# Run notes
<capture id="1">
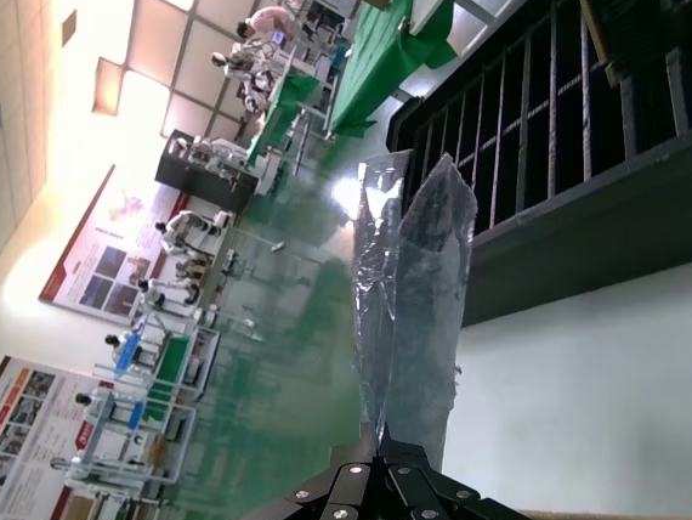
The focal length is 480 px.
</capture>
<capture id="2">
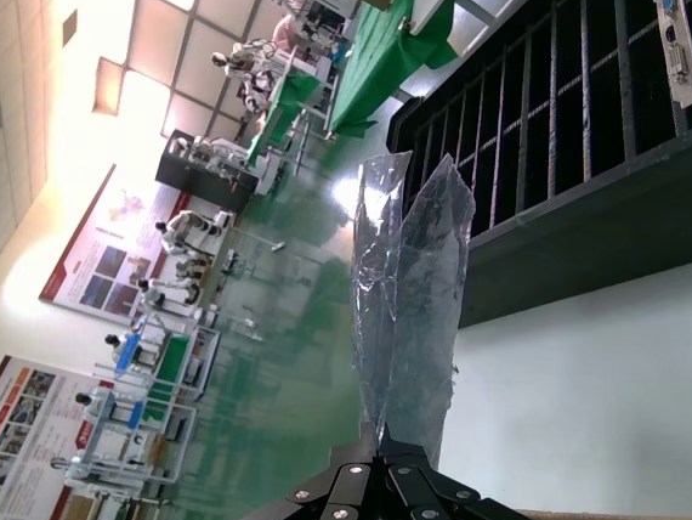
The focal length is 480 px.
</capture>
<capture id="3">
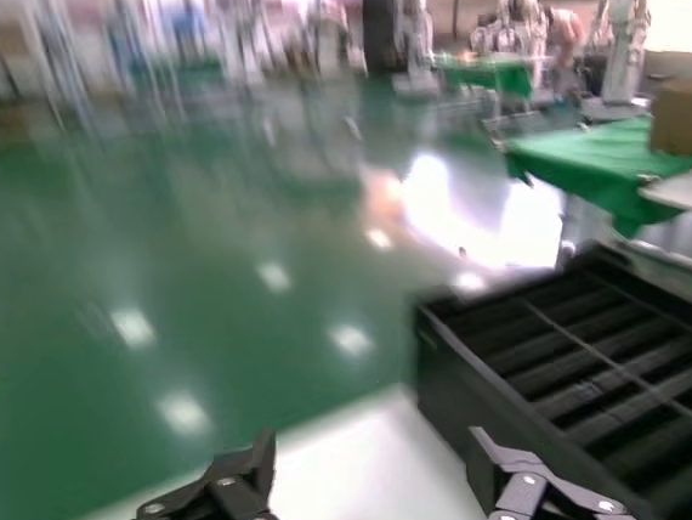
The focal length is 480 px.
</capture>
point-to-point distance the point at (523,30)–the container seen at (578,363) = 5.90 meters
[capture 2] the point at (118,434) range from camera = 6.28 meters
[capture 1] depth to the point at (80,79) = 7.43 meters
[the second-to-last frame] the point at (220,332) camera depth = 6.98 meters
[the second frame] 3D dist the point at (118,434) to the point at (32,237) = 3.29 meters
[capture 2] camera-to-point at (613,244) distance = 0.42 meters
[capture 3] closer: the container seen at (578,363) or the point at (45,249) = the container seen at (578,363)
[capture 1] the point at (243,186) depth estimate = 7.35 meters
